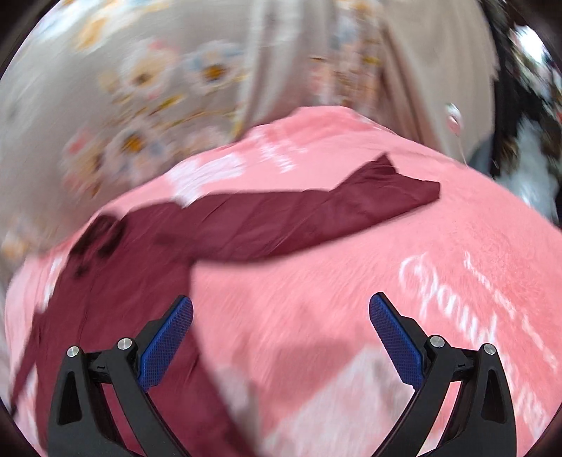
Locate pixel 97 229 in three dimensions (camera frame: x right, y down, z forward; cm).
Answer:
(-47.6, -1.7, 41.2)

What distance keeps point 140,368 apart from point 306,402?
0.492 feet

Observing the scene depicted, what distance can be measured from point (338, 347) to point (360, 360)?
0.082 ft

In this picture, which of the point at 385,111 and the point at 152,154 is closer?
the point at 152,154

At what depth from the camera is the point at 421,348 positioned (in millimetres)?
61

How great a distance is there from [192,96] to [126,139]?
22.1 centimetres

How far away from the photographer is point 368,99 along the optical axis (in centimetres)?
58.5

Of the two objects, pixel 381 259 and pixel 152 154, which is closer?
pixel 381 259

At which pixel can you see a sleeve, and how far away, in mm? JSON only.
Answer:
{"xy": [316, 214], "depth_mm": 297}

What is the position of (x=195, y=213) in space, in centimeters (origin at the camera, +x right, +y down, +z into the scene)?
(-15.7, -4.1, 36.9)

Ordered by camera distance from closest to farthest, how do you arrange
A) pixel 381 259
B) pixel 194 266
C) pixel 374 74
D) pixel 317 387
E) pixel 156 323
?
pixel 156 323 → pixel 317 387 → pixel 381 259 → pixel 194 266 → pixel 374 74

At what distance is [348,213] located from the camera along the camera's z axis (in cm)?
27.4

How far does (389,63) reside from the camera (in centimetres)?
46.4

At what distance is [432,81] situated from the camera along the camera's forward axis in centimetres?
45.1

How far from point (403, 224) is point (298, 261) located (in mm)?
165

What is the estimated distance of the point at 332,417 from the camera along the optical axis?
13.0cm

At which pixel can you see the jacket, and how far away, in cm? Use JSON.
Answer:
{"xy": [116, 274], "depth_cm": 32.8}

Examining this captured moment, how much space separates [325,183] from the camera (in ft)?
1.32

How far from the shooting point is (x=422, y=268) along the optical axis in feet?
0.74
